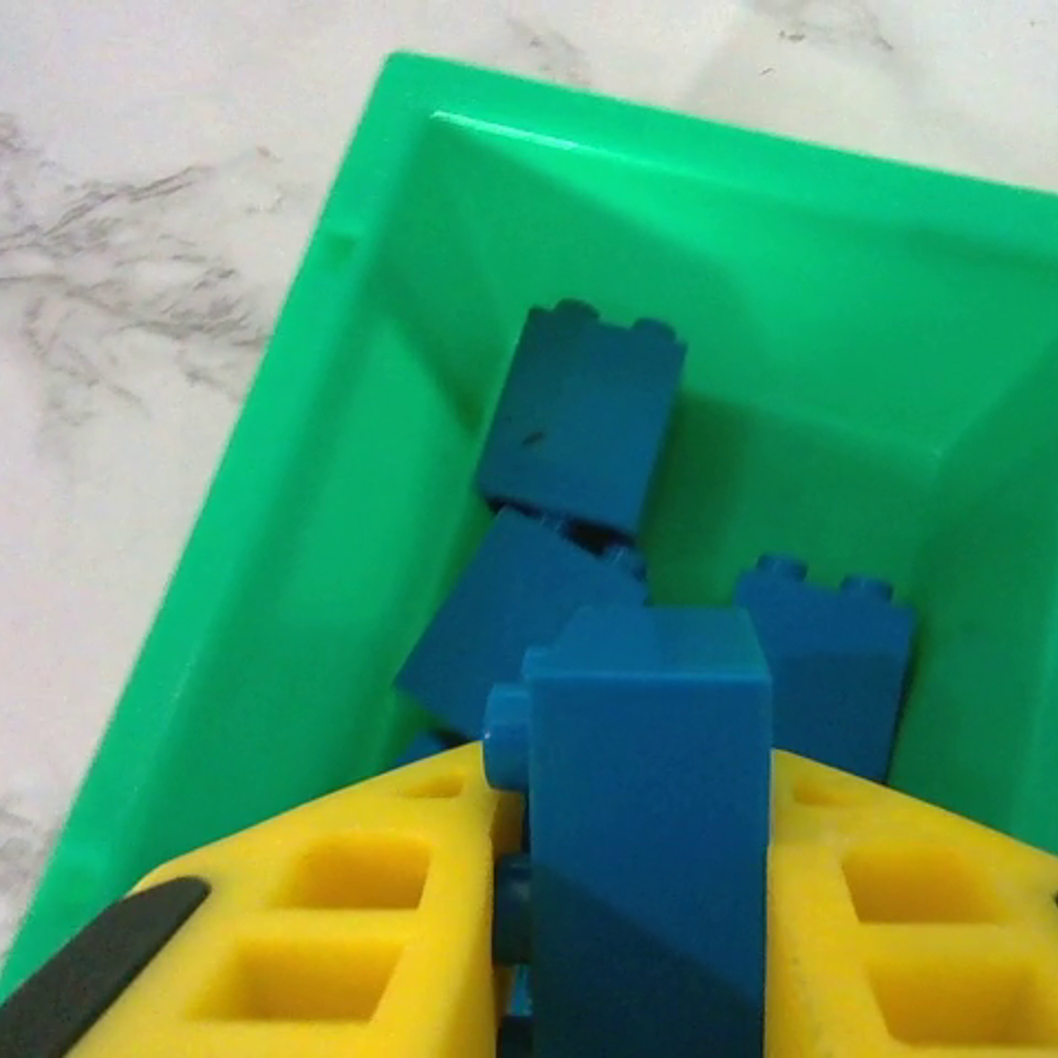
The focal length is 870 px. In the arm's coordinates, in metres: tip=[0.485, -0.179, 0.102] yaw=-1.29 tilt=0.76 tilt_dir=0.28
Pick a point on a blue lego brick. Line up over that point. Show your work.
Blue lego brick: at (649, 730)
Where the gripper would land: (631, 794)
Error right in the picture: about 0.002 m
Error up in the picture: about 0.007 m
Picture right, in the arm's axes = (cos(yaw), sin(yaw)) = (cos(-1.29), sin(-1.29)) = (0.277, -0.961)
Picture up, in the arm's axes = (-sin(yaw), cos(yaw)) = (0.961, 0.277)
Move = error right * picture right + error up * picture up = 0.002 * (0.277, -0.961) + 0.007 * (0.961, 0.277) = (0.007, 0.000) m
Target = tip + move = (0.485, -0.179) + (0.007, 0.000) = (0.492, -0.179) m
Length of the move = sqrt(0.007^2 + 0.000^2) = 0.007 m
Lined up to begin with (within 0.02 m)? 0.007 < 0.02, so yes
